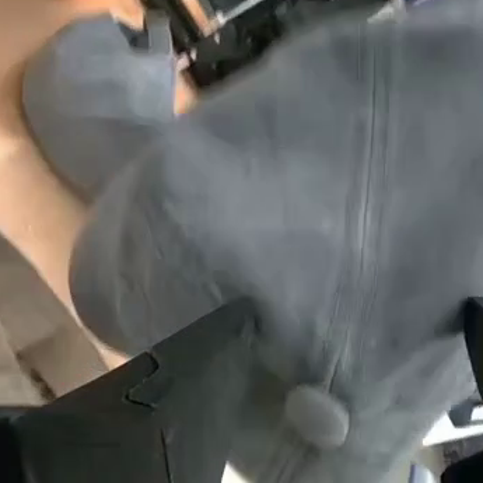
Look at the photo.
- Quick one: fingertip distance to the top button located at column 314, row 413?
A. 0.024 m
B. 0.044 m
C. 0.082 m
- A
